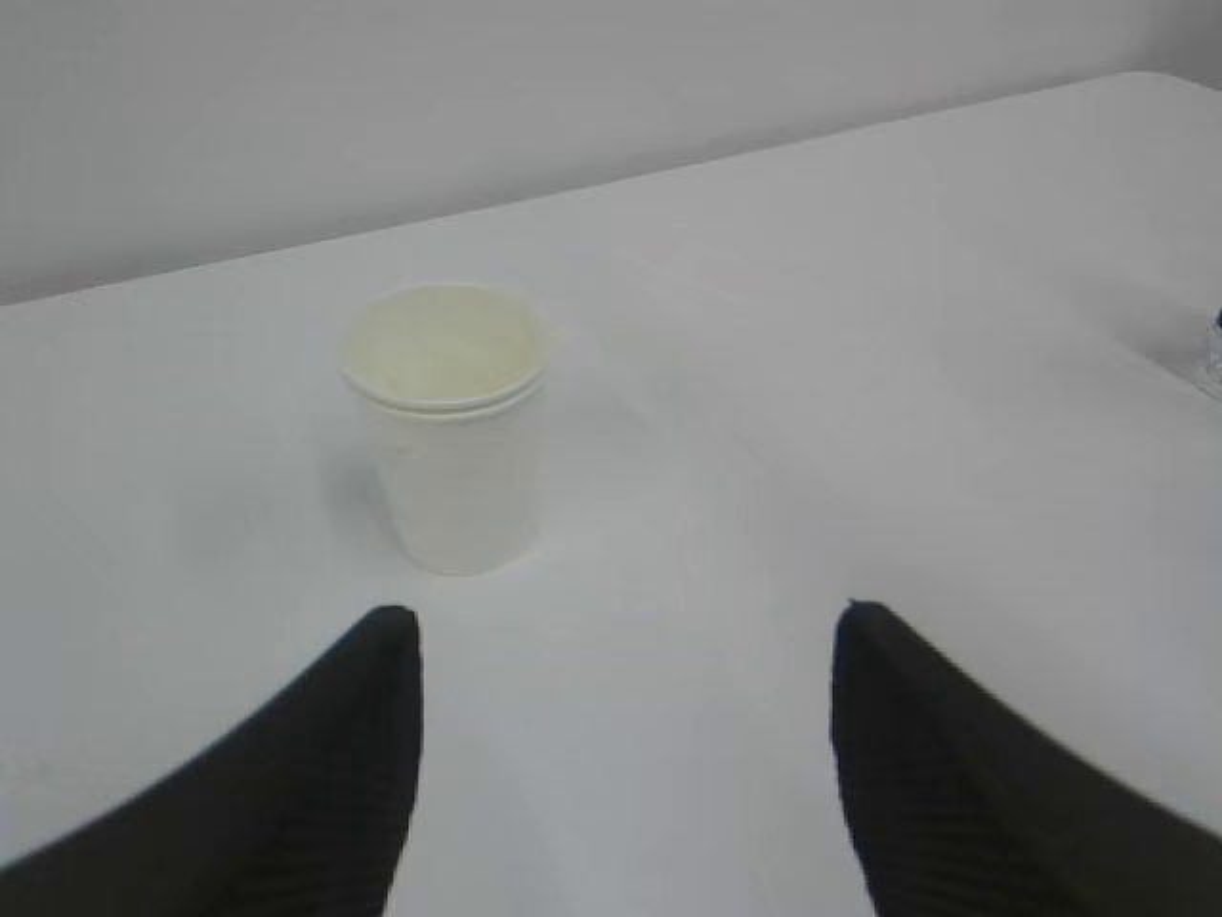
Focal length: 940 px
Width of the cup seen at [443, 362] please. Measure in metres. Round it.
I'd put it at 0.05m.

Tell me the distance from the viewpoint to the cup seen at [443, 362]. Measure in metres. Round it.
I'd say 0.33m.

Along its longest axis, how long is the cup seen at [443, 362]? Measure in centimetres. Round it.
About 10cm.

